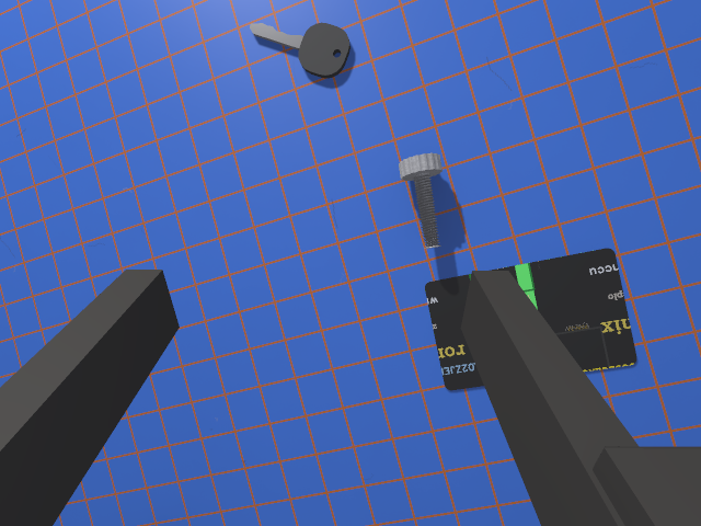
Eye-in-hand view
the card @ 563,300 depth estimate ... 0.17 m
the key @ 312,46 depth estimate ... 0.18 m
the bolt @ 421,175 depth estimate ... 0.16 m
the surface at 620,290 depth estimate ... 0.16 m
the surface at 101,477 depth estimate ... 0.21 m
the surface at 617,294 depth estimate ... 0.16 m
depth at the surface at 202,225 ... 0.19 m
